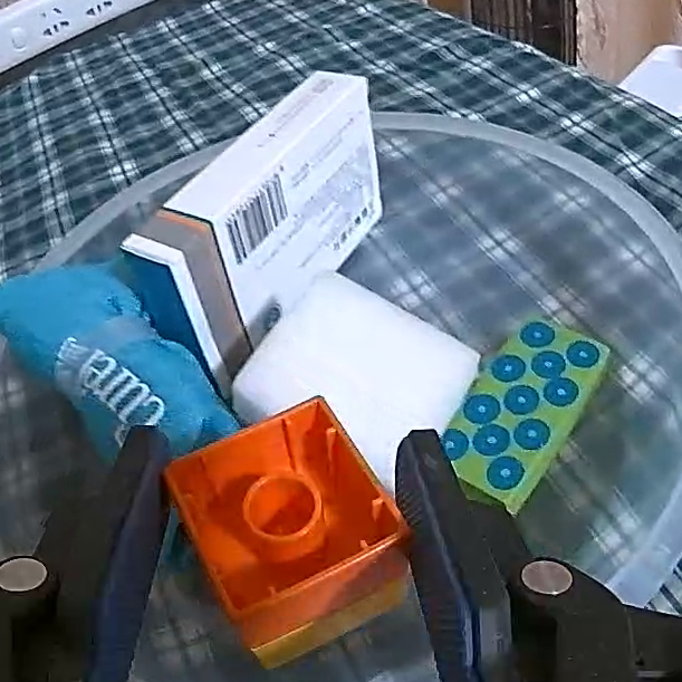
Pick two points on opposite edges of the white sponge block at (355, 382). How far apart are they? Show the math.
Physical span ≈ 5.0 cm
Edges: (269, 334), (441, 430)
Apparent span = √((441 - 269)² + (430 - 334)²) = 197 px
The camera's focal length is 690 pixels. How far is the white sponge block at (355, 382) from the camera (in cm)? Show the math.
Depth = focal length · physical span / apparent span = 690 · 5.0 / 197 = 17.5 cm
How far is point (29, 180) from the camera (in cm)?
36.9
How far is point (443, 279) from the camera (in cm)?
24.1
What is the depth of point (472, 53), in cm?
35.8
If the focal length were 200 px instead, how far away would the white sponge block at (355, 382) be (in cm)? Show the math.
Depth = focal length · physical span / apparent span = 200 · 5.0 / 197 = 5.1 cm
